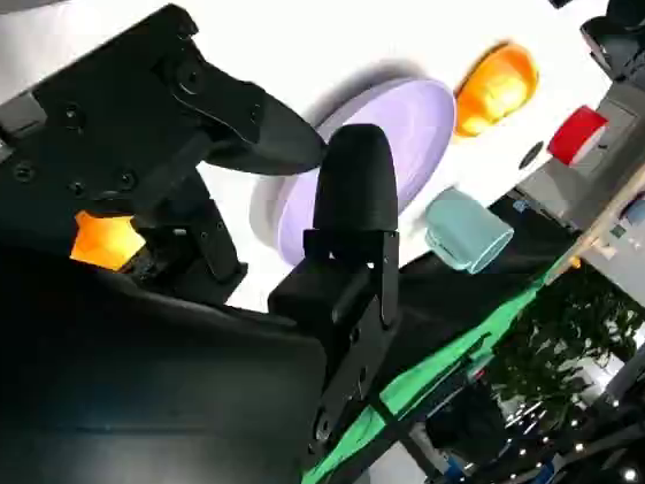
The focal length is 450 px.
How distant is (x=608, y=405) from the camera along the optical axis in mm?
3832

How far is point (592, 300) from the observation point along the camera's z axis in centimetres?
367.1

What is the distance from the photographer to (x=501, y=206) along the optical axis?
1192 mm

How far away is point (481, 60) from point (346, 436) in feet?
2.379

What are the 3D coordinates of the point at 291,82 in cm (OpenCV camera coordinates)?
(-1.8, -9.6, 27.0)

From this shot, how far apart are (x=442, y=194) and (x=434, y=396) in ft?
3.114

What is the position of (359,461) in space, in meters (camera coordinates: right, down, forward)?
(0.088, 0.525, 1.068)

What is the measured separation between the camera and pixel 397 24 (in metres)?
0.297

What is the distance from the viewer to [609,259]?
242.3 cm

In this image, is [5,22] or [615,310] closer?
[5,22]

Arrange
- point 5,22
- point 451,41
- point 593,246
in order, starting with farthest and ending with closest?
point 593,246 > point 451,41 > point 5,22

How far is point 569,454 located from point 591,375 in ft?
2.591

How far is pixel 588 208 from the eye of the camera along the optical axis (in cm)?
206.8

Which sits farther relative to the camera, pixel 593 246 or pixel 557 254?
pixel 593 246

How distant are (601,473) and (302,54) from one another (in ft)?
15.371

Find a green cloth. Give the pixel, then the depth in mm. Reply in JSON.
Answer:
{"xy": [448, 358], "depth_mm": 1055}

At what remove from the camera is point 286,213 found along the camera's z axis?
0.339 meters

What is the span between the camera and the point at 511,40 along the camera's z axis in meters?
0.412
